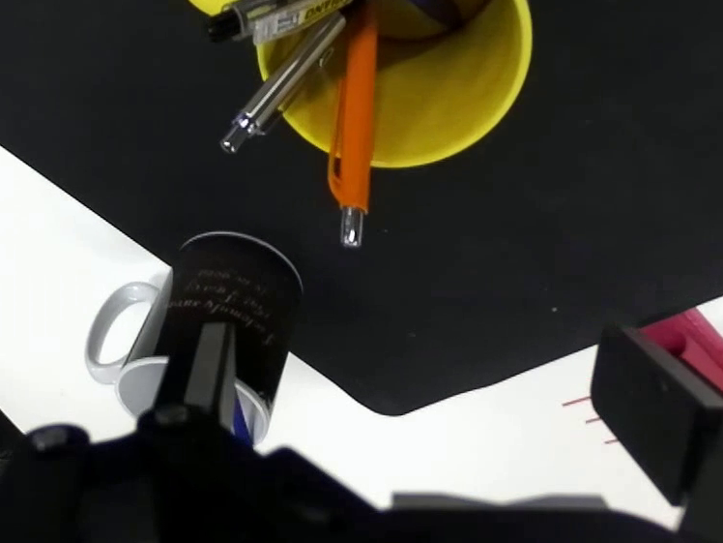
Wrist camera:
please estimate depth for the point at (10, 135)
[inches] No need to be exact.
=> 15 in, roughly.
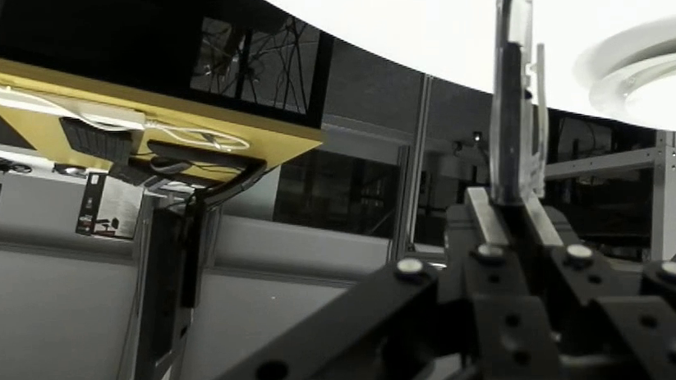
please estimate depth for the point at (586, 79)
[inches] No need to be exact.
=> 23 in, roughly.
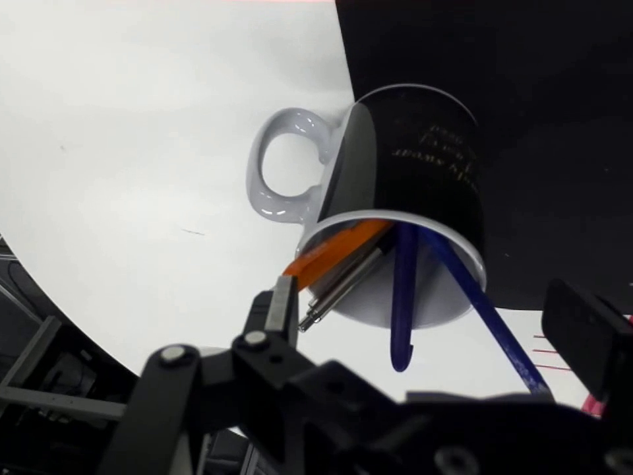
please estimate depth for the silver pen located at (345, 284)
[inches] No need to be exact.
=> 9 in, roughly.
